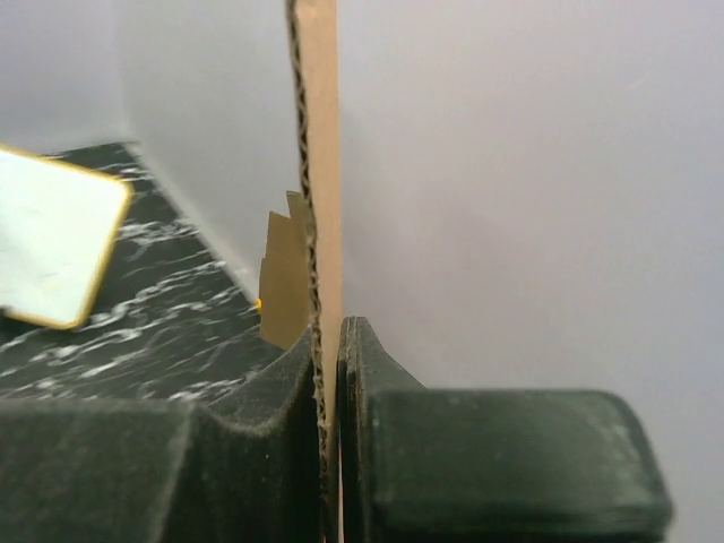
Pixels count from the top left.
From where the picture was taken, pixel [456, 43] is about 377 mm away.
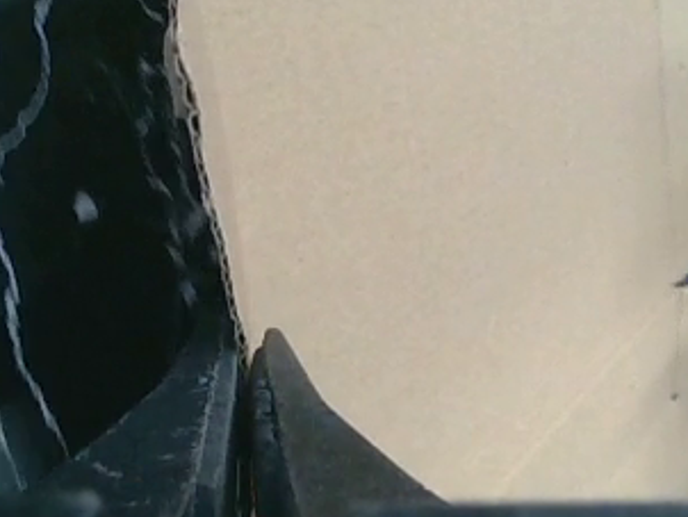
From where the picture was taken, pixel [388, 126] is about 226 mm away.
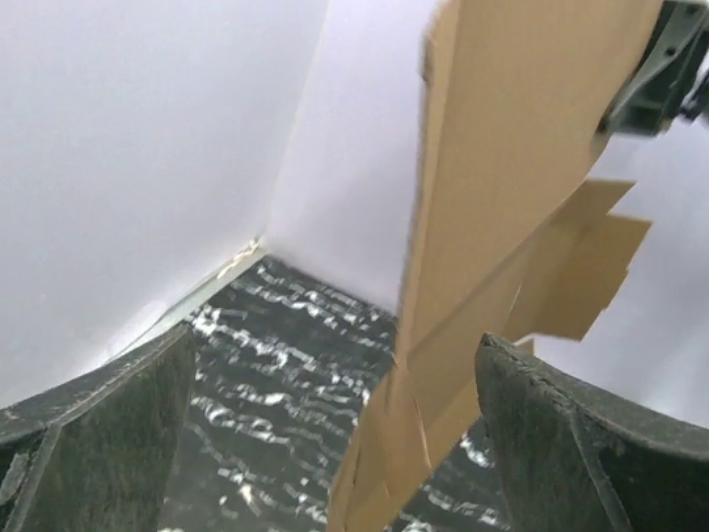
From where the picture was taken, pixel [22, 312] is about 460 mm away.
